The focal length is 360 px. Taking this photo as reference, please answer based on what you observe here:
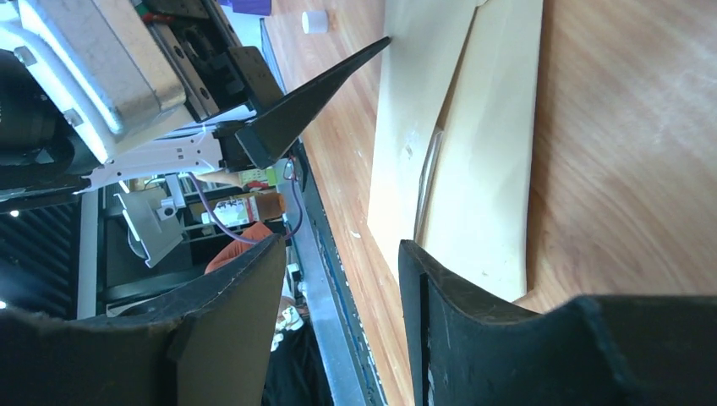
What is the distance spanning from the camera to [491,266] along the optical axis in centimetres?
17.6

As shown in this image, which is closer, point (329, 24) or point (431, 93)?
point (431, 93)

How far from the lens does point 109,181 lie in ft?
1.560

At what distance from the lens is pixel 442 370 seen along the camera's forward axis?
7.0 cm

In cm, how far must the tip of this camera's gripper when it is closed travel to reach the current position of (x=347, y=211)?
27.1

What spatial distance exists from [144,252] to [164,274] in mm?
3578

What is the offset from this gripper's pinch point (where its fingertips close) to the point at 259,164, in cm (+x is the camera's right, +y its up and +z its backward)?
(-3.9, 3.5, -2.1)

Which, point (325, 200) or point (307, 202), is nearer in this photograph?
point (325, 200)

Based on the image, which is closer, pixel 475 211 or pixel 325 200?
pixel 475 211

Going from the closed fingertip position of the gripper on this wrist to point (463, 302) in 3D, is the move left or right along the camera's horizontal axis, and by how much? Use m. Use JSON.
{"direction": "right", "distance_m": 0.030}

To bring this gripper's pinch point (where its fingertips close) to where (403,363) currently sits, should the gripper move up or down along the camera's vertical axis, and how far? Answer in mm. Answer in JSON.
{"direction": "down", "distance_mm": 134}

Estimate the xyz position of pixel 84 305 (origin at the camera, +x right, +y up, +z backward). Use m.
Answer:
(-2.797, -1.086, -3.721)

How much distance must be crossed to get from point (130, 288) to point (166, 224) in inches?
136.27

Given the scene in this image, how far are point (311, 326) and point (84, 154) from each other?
1136 mm

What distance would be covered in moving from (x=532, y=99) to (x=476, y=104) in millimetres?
33

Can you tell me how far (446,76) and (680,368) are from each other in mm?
166

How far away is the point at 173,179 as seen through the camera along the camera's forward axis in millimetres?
1045

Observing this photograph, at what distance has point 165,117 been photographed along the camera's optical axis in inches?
4.81

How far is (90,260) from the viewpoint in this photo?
3.913 metres

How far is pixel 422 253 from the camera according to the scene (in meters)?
0.120

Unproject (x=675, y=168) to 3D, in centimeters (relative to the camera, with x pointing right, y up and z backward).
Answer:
(8.4, 0.8, -9.4)

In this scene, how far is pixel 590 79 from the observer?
111mm

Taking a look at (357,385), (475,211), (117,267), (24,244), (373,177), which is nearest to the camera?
(475,211)

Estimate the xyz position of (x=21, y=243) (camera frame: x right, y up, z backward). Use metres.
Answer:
(-3.135, -0.397, -3.379)

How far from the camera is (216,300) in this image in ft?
0.272

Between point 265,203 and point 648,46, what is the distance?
3.316 ft

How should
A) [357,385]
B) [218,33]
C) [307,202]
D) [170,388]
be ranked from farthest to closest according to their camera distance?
[307,202] > [357,385] > [218,33] > [170,388]
